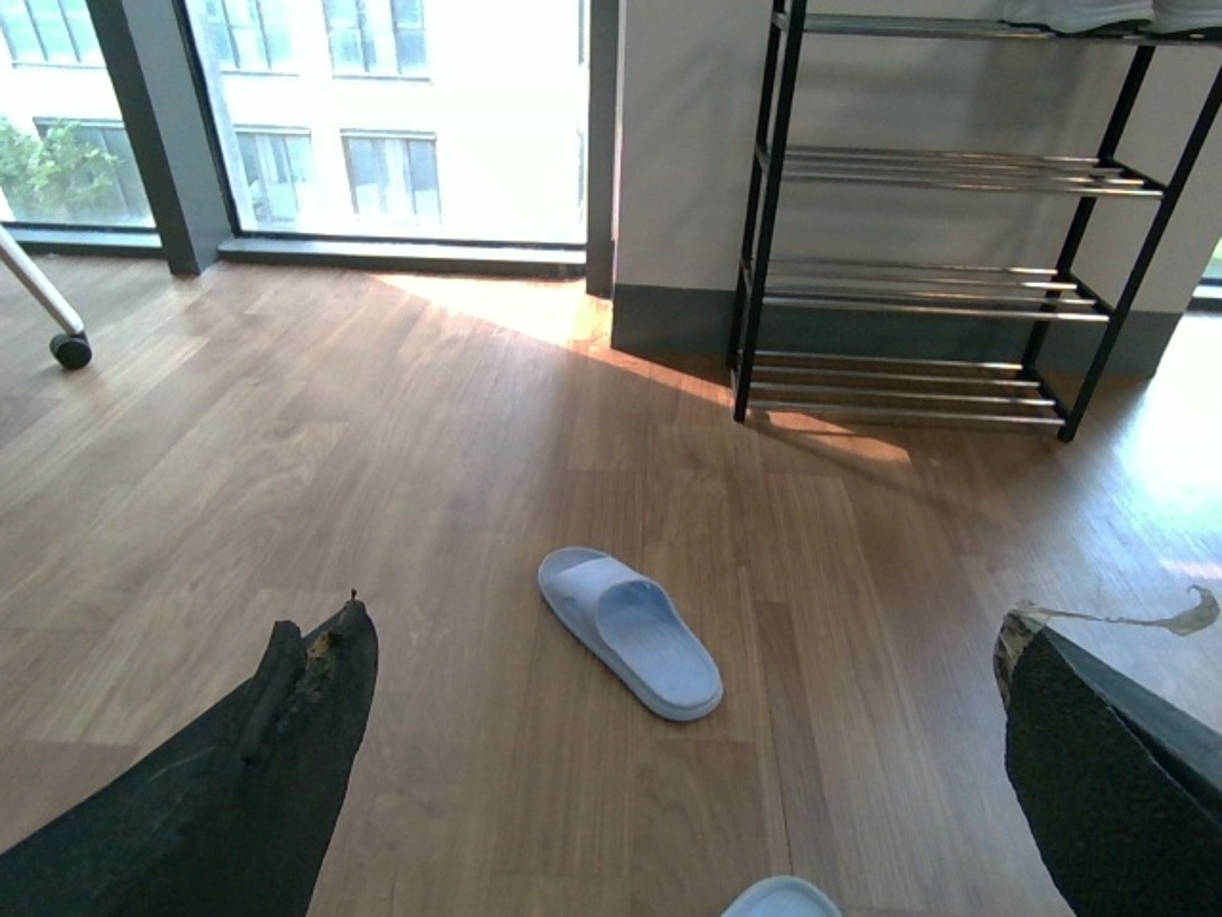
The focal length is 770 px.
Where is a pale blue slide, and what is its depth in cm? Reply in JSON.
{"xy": [613, 606], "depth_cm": 76.5}
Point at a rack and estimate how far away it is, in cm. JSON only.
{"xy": [1041, 297], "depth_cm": 125.5}
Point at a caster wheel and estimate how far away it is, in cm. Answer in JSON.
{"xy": [69, 348], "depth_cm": 128.1}
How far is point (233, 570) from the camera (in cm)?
84.0
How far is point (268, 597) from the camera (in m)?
0.803
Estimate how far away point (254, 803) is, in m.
0.072
